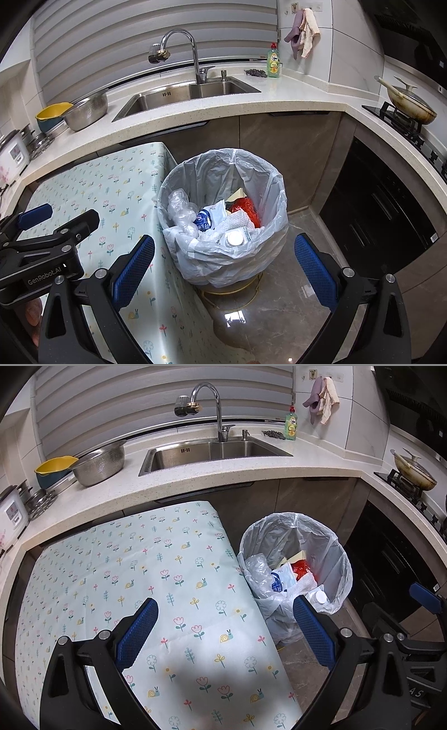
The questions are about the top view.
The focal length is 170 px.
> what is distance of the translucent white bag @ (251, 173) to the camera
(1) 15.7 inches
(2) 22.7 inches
1
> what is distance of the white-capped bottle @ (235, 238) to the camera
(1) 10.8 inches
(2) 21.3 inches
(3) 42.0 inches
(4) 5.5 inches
1
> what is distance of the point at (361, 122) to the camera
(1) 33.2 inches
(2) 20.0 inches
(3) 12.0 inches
2
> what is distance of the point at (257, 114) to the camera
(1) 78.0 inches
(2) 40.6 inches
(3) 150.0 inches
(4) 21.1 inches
4
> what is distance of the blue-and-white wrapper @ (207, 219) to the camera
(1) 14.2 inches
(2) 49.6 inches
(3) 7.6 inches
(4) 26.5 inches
1
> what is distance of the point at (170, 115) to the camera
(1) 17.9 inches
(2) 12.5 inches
1
